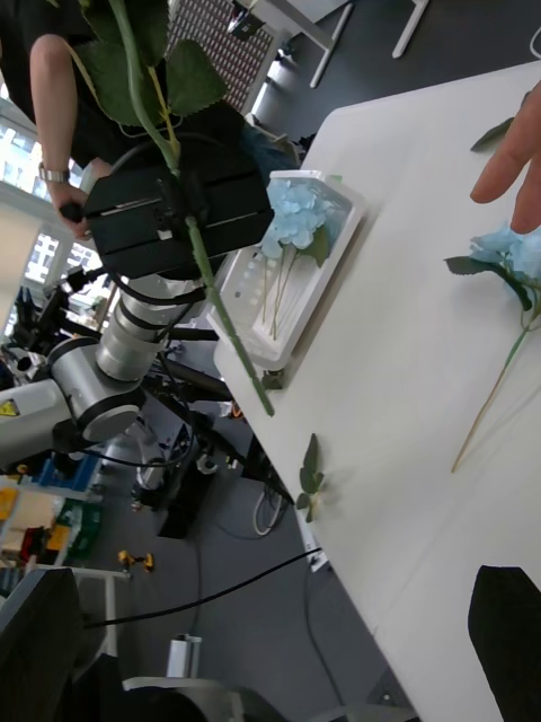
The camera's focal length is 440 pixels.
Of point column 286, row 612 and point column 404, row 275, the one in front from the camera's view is point column 404, row 275.
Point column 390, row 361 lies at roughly sixty-five centimetres from the camera.
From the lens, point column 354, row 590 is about fifty-seven centimetres away.
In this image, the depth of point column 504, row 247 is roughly forty-one centimetres.
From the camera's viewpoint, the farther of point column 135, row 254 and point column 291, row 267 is point column 291, row 267.
